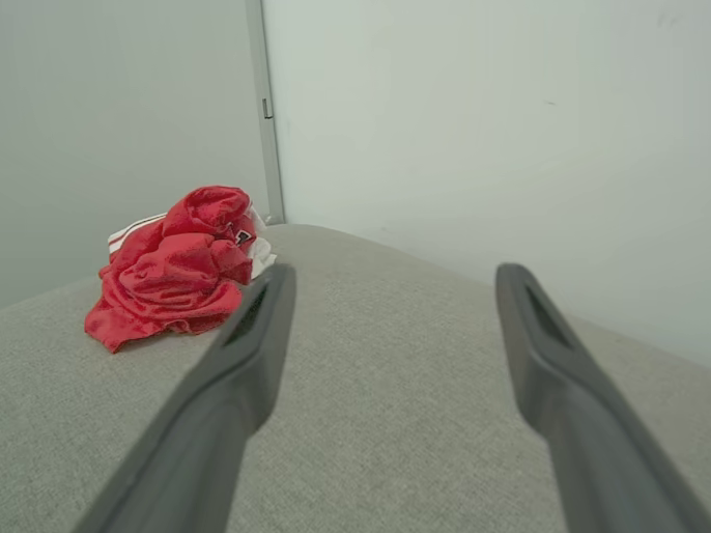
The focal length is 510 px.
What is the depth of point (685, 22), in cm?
46.3
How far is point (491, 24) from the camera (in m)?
0.593
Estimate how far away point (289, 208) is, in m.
0.983
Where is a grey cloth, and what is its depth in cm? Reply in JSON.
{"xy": [397, 528], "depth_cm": 24.6}
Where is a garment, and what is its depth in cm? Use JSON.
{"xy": [180, 269], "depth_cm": 39.2}
